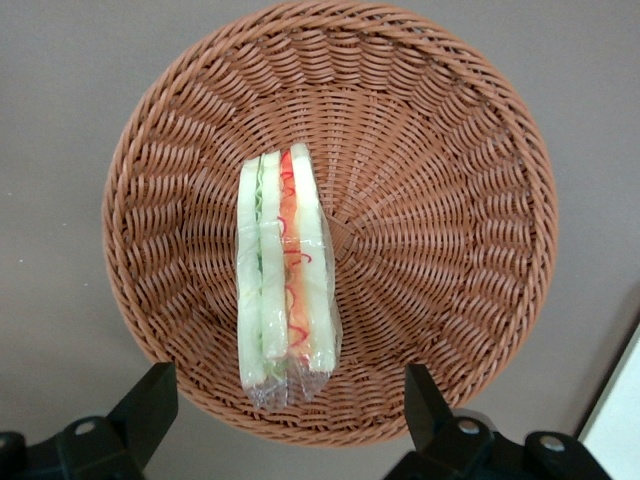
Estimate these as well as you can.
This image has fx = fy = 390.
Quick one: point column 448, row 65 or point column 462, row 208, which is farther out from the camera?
point column 462, row 208

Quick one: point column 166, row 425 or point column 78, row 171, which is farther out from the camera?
point column 78, row 171

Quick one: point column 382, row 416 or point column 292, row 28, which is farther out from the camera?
point column 382, row 416

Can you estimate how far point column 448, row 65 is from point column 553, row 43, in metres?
0.114 m

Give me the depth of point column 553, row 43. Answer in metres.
0.279 m

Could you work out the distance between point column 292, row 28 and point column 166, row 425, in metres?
0.214 m

